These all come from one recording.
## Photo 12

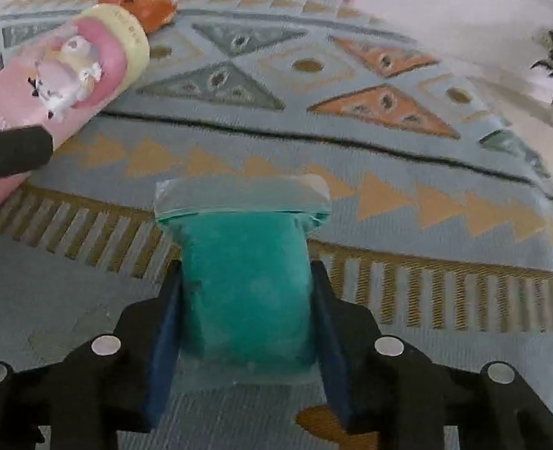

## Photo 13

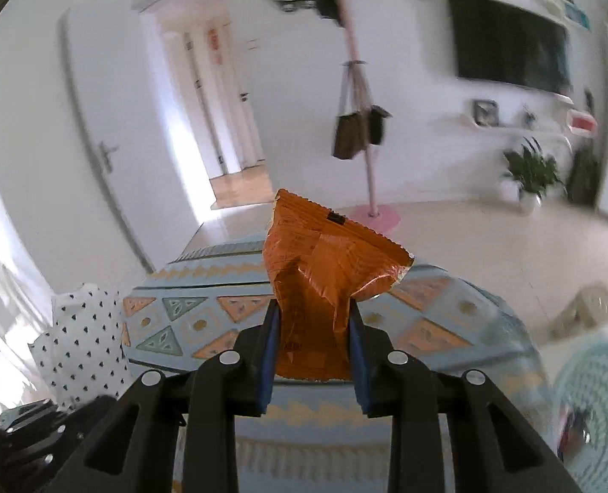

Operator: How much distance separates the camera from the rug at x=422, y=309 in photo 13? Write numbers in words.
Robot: twenty-four centimetres
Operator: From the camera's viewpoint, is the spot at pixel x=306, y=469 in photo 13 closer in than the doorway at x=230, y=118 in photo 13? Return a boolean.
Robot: true
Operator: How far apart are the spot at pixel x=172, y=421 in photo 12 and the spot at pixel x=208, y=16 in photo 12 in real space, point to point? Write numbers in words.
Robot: twenty-six centimetres
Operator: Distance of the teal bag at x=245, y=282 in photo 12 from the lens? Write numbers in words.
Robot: ten centimetres
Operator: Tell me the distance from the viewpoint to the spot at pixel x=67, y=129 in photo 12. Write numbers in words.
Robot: fifteen centimetres
